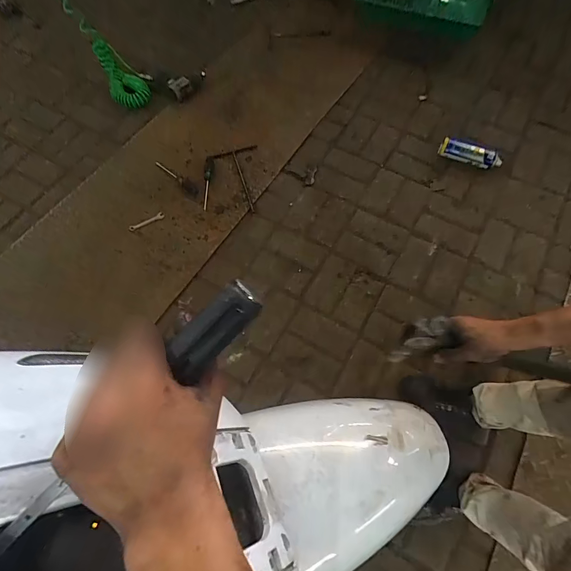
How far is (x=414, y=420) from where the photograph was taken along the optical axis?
0.480 m

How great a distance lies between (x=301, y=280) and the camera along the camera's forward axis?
1.145 metres

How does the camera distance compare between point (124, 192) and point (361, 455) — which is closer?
point (361, 455)

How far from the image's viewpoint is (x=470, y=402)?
33.92 inches

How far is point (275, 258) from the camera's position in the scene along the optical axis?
1189 millimetres

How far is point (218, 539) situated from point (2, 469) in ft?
0.489

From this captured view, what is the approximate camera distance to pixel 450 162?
4.063 ft

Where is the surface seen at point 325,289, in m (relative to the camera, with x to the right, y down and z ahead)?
(0.131, 0.014, 1.112)

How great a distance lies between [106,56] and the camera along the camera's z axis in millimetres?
1408

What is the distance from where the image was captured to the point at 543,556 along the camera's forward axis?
53.6 cm

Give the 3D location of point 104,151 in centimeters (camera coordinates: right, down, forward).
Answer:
(-78.6, -58.1, 147.8)

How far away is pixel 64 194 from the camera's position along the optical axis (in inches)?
51.91

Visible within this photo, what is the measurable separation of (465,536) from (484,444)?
9.30 inches

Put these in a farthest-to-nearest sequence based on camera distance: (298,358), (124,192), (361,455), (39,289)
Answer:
(124,192) > (39,289) > (298,358) > (361,455)

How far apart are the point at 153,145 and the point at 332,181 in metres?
0.722

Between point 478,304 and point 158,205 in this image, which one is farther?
point 158,205

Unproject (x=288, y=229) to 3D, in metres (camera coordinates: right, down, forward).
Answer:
(0.011, -0.199, 1.215)

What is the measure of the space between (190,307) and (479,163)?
1.134 meters

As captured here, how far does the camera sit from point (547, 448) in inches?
34.89

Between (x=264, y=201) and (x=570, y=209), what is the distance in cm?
109.1

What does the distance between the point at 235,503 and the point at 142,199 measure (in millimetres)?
1108

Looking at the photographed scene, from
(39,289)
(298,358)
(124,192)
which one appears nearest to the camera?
(298,358)
